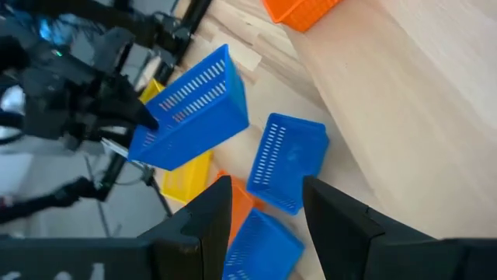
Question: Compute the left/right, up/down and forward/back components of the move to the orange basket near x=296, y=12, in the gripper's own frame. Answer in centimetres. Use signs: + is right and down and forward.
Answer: (4.8, -9.5, 24.0)

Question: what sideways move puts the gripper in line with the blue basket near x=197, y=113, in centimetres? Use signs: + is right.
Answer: -5.9

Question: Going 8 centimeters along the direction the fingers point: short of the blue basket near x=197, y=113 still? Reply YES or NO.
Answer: YES.

